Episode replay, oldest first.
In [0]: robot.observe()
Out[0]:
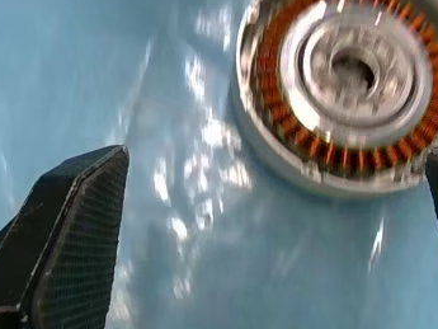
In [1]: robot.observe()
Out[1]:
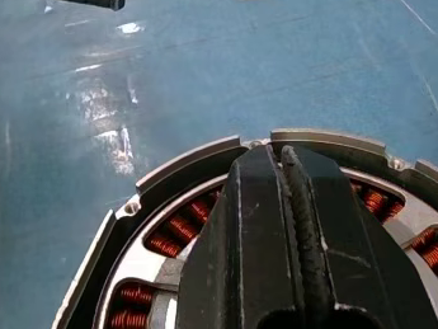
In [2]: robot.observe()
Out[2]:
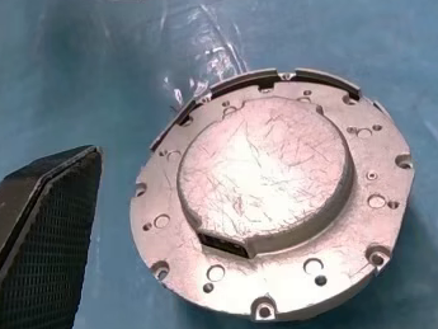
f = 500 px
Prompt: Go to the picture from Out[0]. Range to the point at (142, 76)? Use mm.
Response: 214

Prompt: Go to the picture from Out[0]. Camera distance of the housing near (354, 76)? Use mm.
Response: 197

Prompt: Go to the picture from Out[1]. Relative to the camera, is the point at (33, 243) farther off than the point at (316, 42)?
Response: No.

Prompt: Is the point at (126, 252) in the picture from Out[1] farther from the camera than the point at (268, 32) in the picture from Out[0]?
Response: No.

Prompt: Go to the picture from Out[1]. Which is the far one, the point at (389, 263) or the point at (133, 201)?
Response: point at (133, 201)

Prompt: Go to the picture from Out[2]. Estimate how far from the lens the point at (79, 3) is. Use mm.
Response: 327

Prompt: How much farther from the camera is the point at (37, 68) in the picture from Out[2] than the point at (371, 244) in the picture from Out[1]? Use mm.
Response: 227

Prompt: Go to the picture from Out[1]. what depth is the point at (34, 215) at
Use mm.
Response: 158

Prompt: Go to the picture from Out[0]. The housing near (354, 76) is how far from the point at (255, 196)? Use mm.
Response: 62

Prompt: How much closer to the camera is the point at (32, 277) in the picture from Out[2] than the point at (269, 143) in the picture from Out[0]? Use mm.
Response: 118

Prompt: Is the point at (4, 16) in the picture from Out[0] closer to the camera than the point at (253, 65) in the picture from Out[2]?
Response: Yes.

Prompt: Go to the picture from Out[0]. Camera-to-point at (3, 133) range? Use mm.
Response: 207

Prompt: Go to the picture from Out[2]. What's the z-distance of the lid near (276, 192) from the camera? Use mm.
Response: 151

